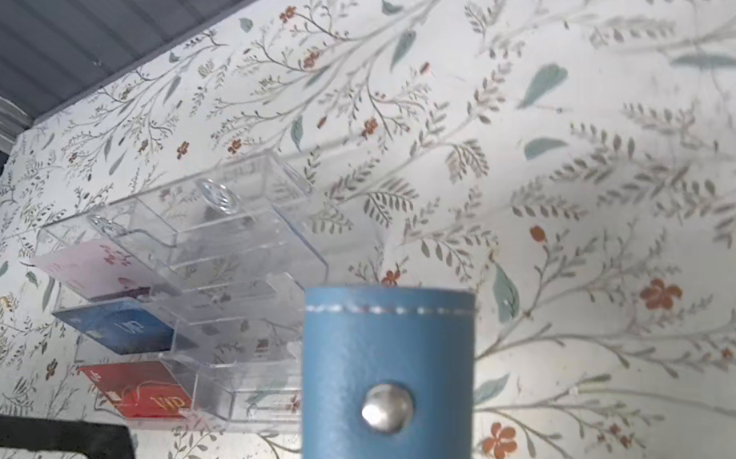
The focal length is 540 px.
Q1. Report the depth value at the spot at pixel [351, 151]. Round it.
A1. 37 centimeters.

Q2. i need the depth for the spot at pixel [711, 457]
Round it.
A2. 19 centimeters.

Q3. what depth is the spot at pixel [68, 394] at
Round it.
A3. 44 centimeters.

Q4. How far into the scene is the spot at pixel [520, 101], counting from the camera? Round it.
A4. 31 centimeters.

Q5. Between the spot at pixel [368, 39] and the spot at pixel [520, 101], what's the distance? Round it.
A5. 15 centimeters.

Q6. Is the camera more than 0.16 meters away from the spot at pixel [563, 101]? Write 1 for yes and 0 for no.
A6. 1

